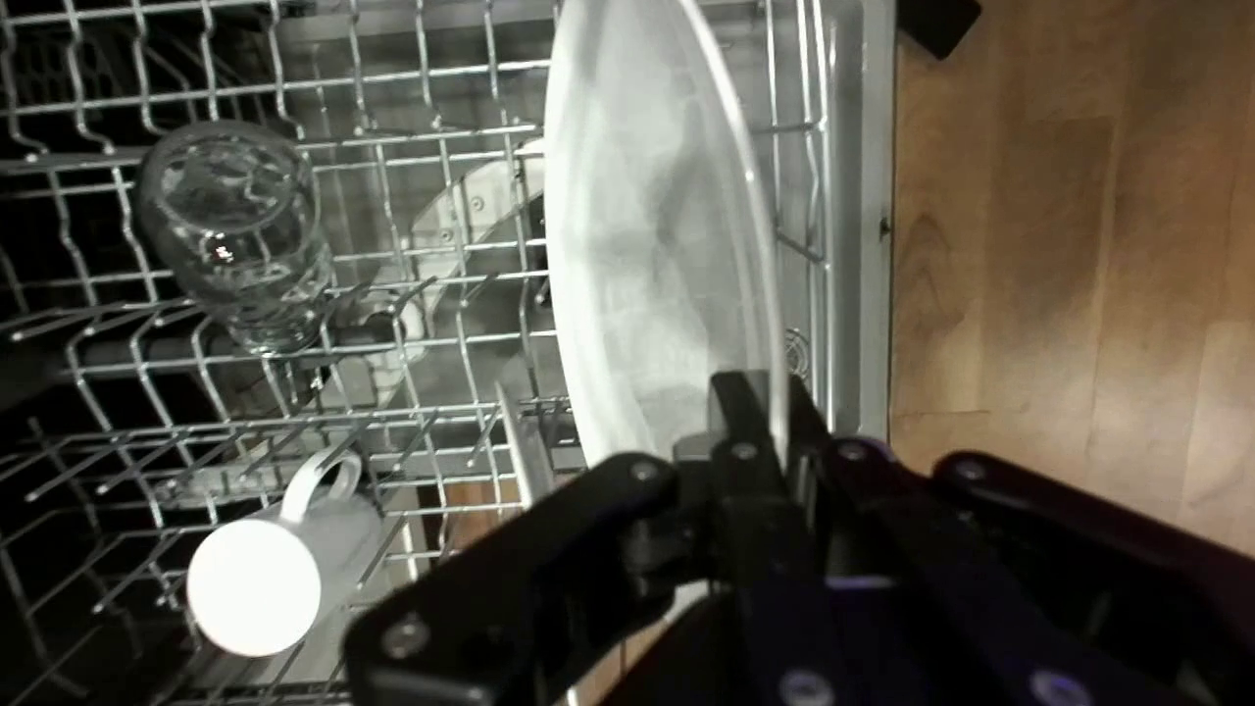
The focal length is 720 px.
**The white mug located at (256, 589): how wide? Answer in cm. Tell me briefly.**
To grasp the white mug located at (256, 589), the gripper must open about 7.6 centimeters.

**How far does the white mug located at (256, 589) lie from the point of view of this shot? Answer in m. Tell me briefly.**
From the viewpoint of this photo, the white mug located at (256, 589) is 0.441 meters away.

